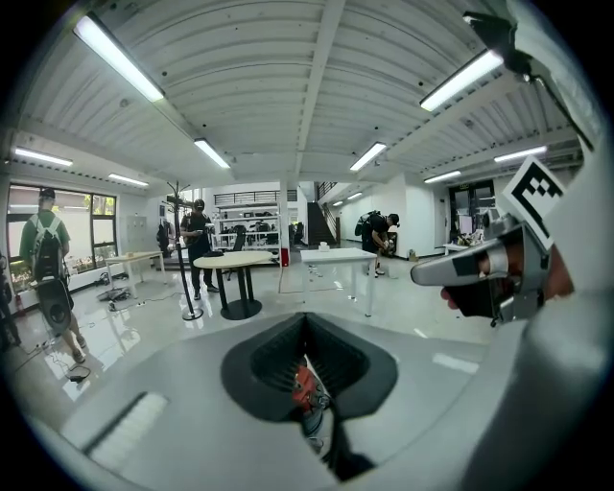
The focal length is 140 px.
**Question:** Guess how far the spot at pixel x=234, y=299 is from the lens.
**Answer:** Approximately 80.3 inches

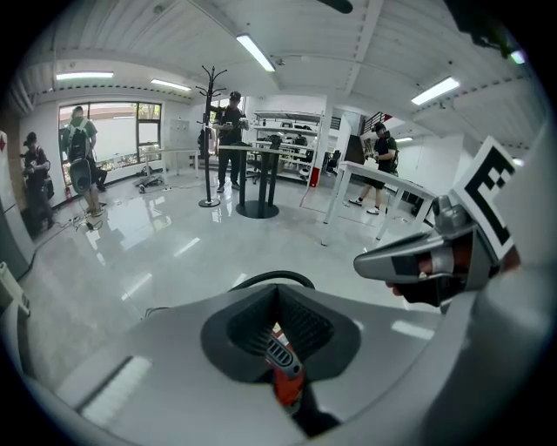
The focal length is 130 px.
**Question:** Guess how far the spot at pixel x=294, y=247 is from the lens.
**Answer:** Approximately 42.8 inches

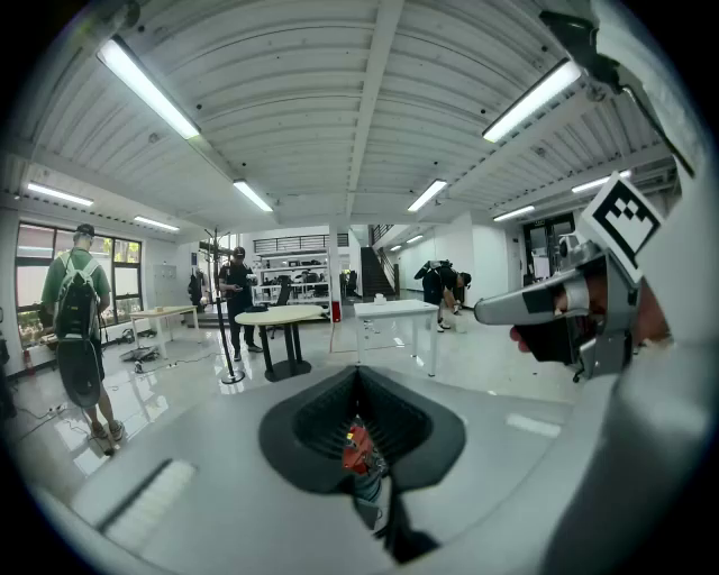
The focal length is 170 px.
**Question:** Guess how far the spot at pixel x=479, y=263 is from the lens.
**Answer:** Approximately 153.0 inches

